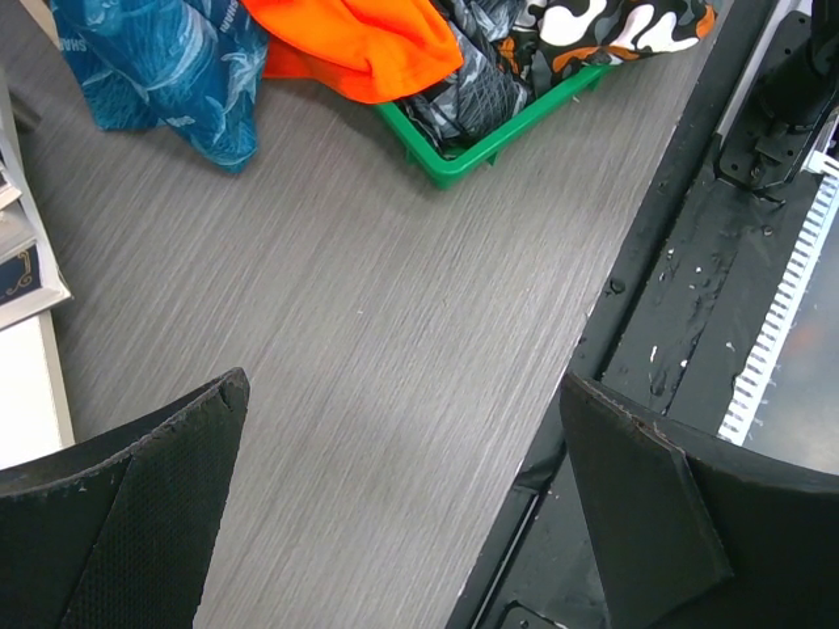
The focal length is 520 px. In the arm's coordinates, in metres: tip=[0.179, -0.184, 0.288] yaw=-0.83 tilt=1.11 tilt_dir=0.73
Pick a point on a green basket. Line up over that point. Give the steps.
Green basket: at (443, 171)
Where the gripper would land: (407, 417)
Offset right in the image ≈ 0.028 m
Offset up in the image ≈ 0.183 m
Image right, in the arm's axes = (cos(yaw), sin(yaw)) = (cos(-0.83), sin(-0.83)) = (0.675, -0.738)
Image up, in the arm's axes = (-sin(yaw), cos(yaw)) = (0.738, 0.675)
Move = offset right × image right + offset up × image up = 0.028 × (0.675, -0.738) + 0.183 × (0.738, 0.675) = (0.154, 0.103) m
Target = tip + move = (0.179, -0.184) + (0.154, 0.103) = (0.333, -0.081) m
Distance to move = √(0.154² + 0.103²) = 0.185 m
Lined up before moving (within 0.02 m)? 0.185 ≥ 0.02, so no
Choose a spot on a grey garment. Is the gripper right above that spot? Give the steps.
Grey garment: at (479, 97)
Where the gripper would land: (407, 417)
Offset right in the image ≈ 0.058 m
Offset up in the image ≈ 0.252 m
Image right, in the arm's axes = (cos(yaw), sin(yaw)) = (cos(-0.83), sin(-0.83)) = (0.675, -0.738)
Image up, in the arm's axes = (-sin(yaw), cos(yaw)) = (0.738, 0.675)
Move = offset right × image right + offset up × image up = 0.058 × (0.675, -0.738) + 0.252 × (0.738, 0.675) = (0.225, 0.127) m
Target = tip + move = (0.179, -0.184) + (0.225, 0.127) = (0.404, -0.057) m
Distance to move = √(0.225² + 0.127²) = 0.258 m
Lined up (within 0.02 m)? 0.258 ≥ 0.02, so no
